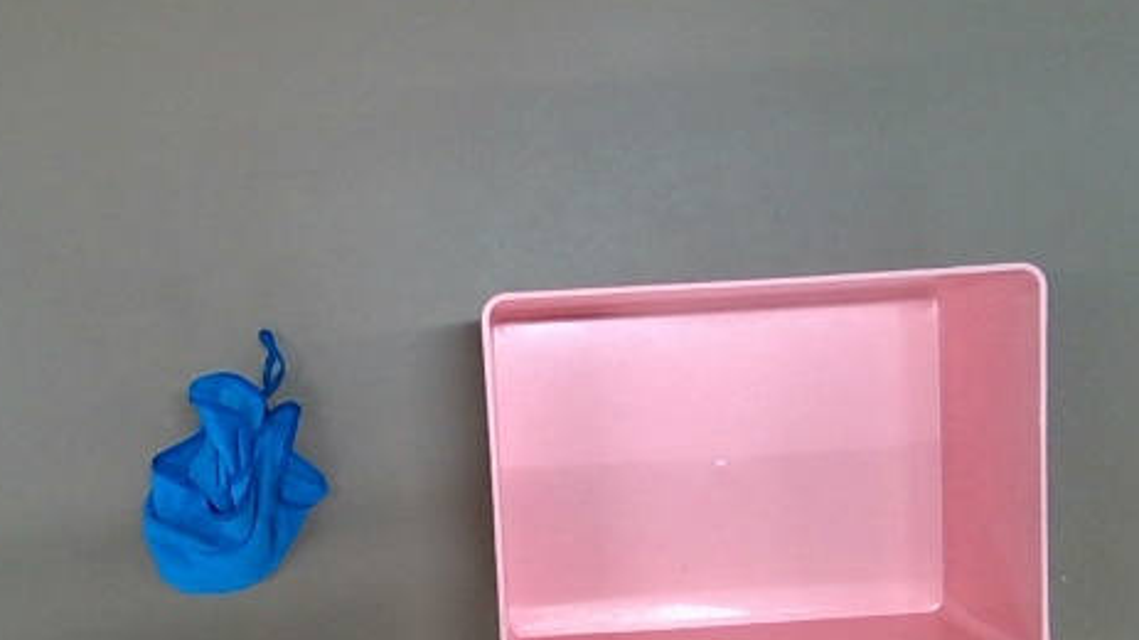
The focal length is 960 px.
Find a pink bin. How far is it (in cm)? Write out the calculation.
Location: (766, 486)
Edge pixels: (495, 501), (1043, 469)
Apparent size = sqrt((1043 - 495)^2 + (501 - 469)^2) = 549 px
Real size ≈ 33.2 cm
Depth = focal length * real size / apparent size = 960 * 33.2 / 549 = 58.1 cm
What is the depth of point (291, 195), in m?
0.626
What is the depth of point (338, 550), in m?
0.649
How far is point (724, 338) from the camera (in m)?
0.632
